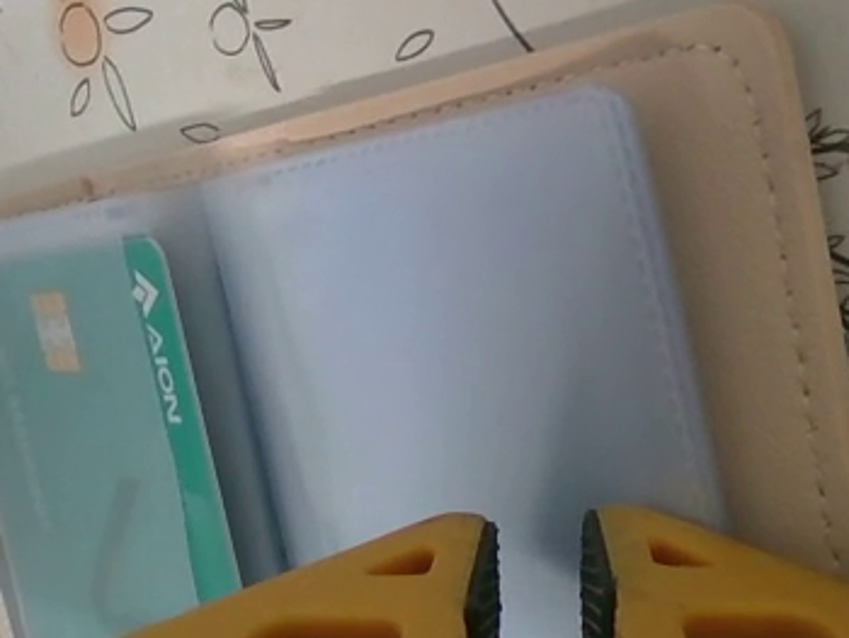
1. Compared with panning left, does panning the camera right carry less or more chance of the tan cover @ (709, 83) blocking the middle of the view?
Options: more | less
more
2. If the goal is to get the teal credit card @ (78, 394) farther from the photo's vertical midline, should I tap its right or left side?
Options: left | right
right
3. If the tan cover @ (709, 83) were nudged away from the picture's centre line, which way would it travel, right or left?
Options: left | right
right
